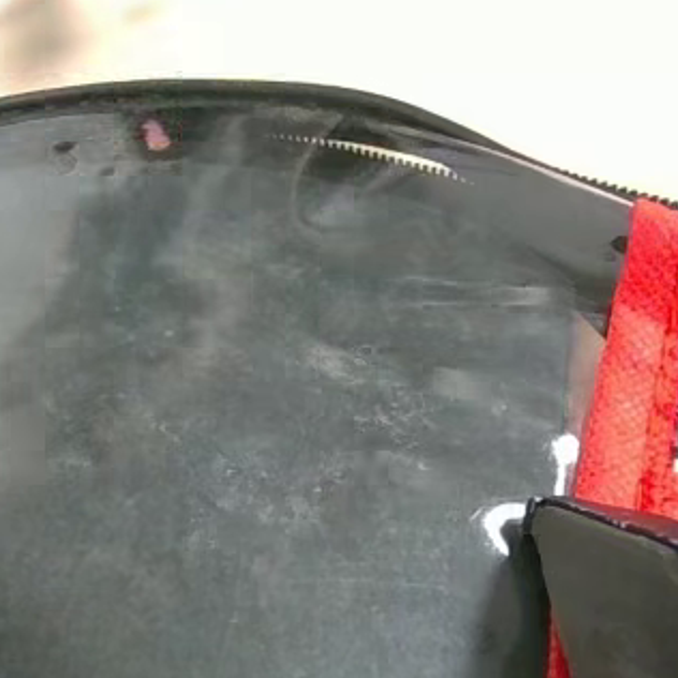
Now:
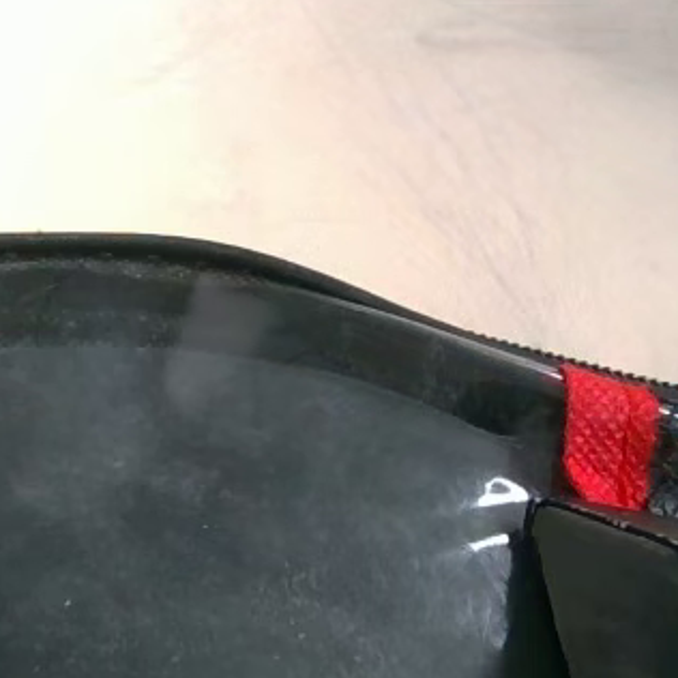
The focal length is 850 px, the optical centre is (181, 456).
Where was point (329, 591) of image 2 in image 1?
[375, 343]
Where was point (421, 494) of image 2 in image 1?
[474, 291]
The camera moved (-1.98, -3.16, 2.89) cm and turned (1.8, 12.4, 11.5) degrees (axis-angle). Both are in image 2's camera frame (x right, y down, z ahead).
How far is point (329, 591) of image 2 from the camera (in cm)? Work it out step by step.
Match in image 1: (375, 343)
Lens distortion: small
Corrected for the turn = (375, 343) rotated by (-1.8, -12.4, -11.5) degrees = (166, 355)
Shift in y = 355 − 591 = -236 px
Pixels from centre = 355 − 456 = -101 px
Depth = (focal length × move down − pixels from centre × move ahead) / shift = (850 × (-3.16) − (-101) × 2.89) / (-236) = (-2686 − (-291.89)) / (-236) = -2394.11 / (-236) = 10.1 cm
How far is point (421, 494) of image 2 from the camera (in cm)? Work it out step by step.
Match in image 1: (474, 291)
Lens distortion: small
Corrected for the turn = (474, 291) rotated by (-1.8, -12.4, -11.5) degrees = (246, 291)
Shift in y = 291 − 494 = -203 px
Pixels from centre = 291 − 456 = -165 px
Depth = (focal length × move down − pixels from centre × move ahead) / shift = (850 × (-3.16) − (-165) × 2.89) / (-203) = (-2686 − (-476.85)) / (-203) = -2209.15 / (-203) = 10.9 cm
